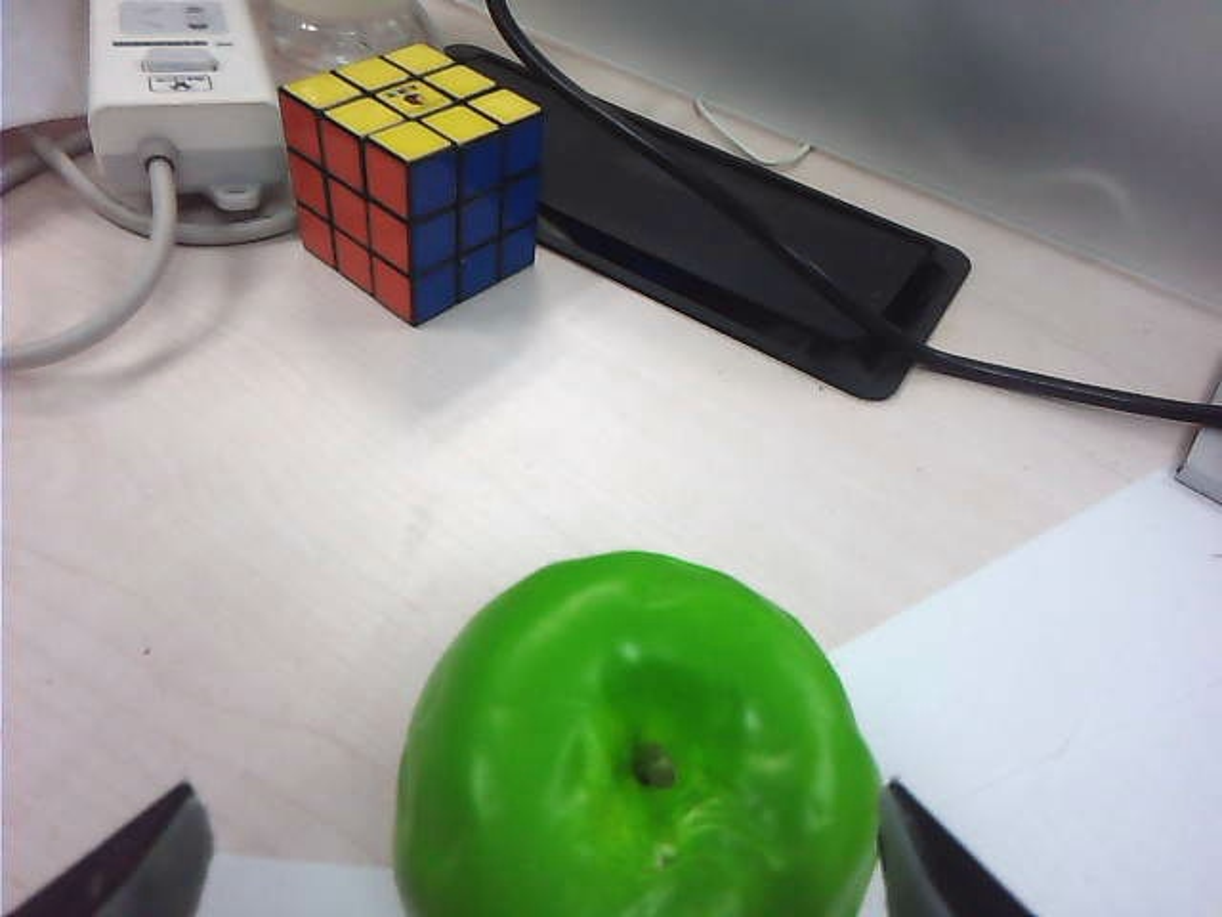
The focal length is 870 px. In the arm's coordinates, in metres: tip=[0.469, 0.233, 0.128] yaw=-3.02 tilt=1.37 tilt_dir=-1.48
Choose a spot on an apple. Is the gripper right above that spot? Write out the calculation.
Apple: at (642, 765)
Where the gripper would land: (527, 882)
Gap right in the image ≈ 0.014 m
Gap up in the image ≈ 0.016 m
Image right, in the arm's axes = (cos(yaw), sin(yaw)) = (cos(-3.02), sin(-3.02)) = (-0.993, -0.121)
Image up, in the arm's axes = (-sin(yaw), cos(yaw)) = (0.121, -0.993)
Move = gap right × image right + gap up × image up = 0.014 × (-0.993, -0.121) + 0.016 × (0.121, -0.993) = (-0.012, -0.018) m
Goal = tip + move = (0.469, 0.233) + (-0.012, -0.018) = (0.457, 0.215) m
Length of the move = √((-0.012)² + (-0.018)²) = 0.022 m
Lined up (within 0.02 m)? 0.022 ≥ 0.02, so no
